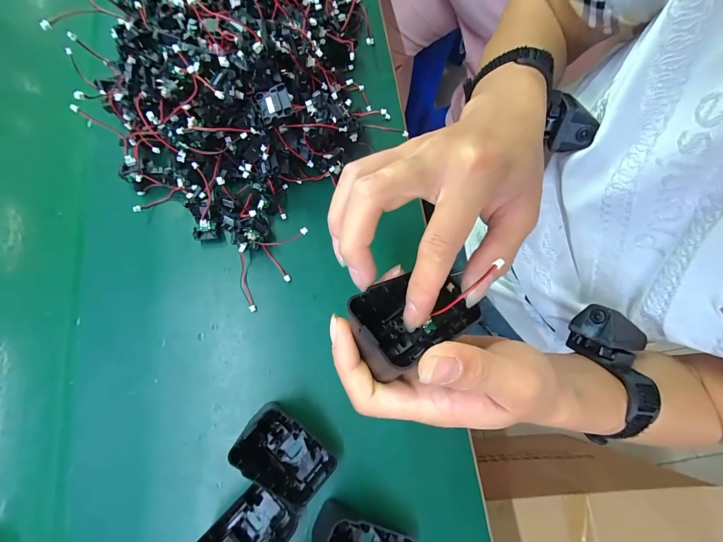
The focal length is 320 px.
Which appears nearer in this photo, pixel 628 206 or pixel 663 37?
pixel 663 37

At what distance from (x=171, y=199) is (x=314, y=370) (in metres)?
0.194

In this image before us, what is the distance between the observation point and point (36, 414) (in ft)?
0.803

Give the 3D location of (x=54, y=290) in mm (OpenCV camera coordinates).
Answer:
(-265, 17, 273)

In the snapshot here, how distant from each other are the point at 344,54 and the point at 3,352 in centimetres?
39.6

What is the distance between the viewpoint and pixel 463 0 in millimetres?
469

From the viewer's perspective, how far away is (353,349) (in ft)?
0.526

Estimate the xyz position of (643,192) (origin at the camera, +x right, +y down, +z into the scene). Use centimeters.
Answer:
(19.9, -5.5, 22.4)

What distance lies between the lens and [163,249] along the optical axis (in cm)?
27.9

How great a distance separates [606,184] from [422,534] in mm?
297

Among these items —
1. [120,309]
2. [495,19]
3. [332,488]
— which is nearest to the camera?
[332,488]

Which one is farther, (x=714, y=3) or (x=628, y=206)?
(x=628, y=206)

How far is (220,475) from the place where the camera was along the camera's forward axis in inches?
9.18

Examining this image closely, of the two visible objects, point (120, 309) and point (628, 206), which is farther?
point (120, 309)

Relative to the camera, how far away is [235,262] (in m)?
0.274

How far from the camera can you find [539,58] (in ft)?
0.786

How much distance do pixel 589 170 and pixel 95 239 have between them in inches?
16.50

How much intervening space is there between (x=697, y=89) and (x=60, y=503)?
1.624 feet

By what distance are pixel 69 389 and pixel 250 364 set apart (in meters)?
0.143

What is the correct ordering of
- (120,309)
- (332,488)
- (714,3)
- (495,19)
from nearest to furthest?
(714,3) → (332,488) → (120,309) → (495,19)

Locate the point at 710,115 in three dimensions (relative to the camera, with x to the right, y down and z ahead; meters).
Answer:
(0.196, -0.088, 0.179)

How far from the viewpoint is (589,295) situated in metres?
0.319

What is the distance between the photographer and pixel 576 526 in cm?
54.6
